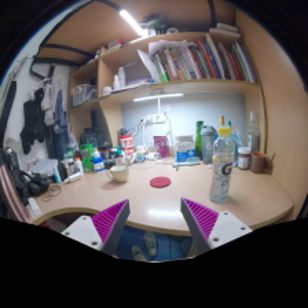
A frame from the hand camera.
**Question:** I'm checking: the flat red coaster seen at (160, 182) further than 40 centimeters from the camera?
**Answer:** yes

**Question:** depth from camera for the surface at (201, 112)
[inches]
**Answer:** 33.0 inches

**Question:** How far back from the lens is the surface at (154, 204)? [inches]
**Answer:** 14.8 inches

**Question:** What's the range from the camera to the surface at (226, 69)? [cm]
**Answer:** 43.2 centimeters

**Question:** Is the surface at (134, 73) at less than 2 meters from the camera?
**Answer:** yes

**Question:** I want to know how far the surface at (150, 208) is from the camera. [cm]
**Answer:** 35.6 centimeters

